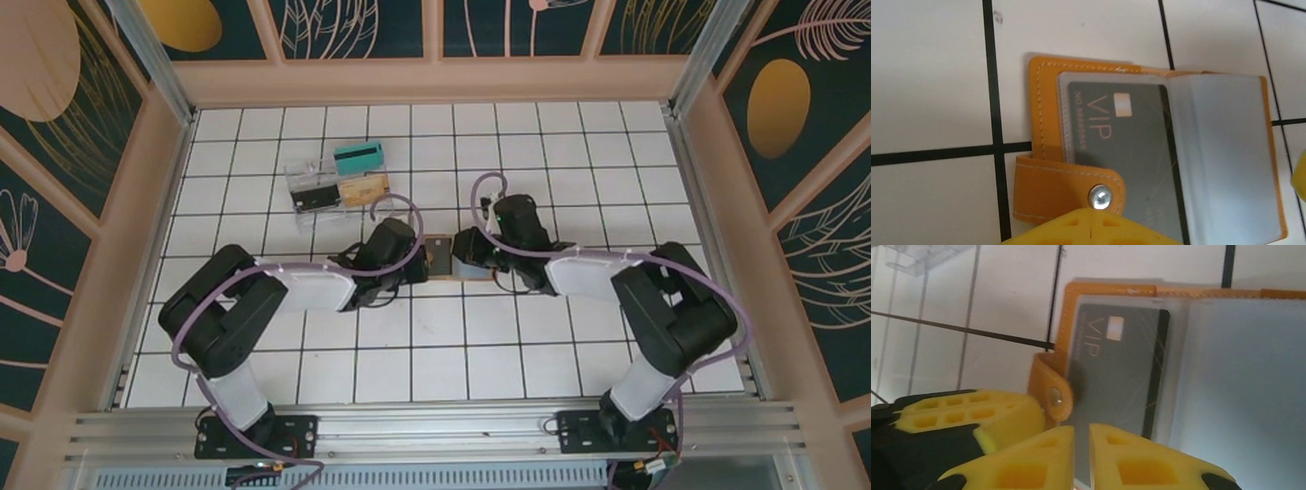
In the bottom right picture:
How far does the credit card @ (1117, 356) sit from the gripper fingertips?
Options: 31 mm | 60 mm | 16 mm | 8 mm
60 mm
